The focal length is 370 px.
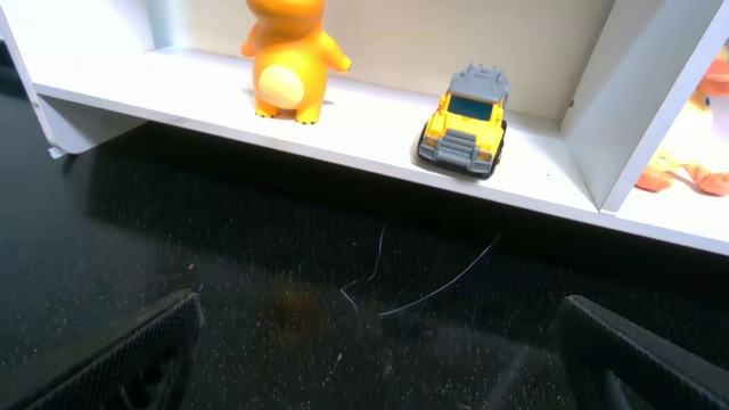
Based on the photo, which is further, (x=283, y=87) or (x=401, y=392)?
(x=283, y=87)

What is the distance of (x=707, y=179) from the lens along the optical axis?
30.2 centimetres

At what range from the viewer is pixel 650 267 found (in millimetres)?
361

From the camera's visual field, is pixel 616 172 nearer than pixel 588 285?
Yes

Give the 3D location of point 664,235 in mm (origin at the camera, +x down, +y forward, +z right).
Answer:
(21, 265, 223)

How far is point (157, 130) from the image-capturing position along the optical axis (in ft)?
1.598

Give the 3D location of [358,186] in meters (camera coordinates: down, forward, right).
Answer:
(-0.023, 0.433, 0.002)

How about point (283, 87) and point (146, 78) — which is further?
point (146, 78)

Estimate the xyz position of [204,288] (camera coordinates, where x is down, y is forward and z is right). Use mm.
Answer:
(65, 288, -119)

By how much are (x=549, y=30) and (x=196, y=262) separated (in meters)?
0.411

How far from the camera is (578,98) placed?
0.372 meters

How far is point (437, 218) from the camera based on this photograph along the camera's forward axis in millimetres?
396

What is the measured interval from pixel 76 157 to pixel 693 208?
600 mm

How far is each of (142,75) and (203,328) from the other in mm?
300

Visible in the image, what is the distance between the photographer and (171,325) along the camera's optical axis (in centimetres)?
8.7

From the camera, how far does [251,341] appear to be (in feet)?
0.839

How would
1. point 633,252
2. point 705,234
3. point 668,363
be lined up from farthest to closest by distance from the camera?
point 633,252, point 705,234, point 668,363

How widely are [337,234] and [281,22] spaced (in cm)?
19.1

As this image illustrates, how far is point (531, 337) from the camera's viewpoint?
0.281 meters

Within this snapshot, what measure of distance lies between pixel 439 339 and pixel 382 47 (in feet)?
1.088

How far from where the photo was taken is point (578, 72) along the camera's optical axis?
15.38 inches

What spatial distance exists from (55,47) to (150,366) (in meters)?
0.434

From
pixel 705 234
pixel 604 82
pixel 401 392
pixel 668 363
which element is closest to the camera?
pixel 668 363
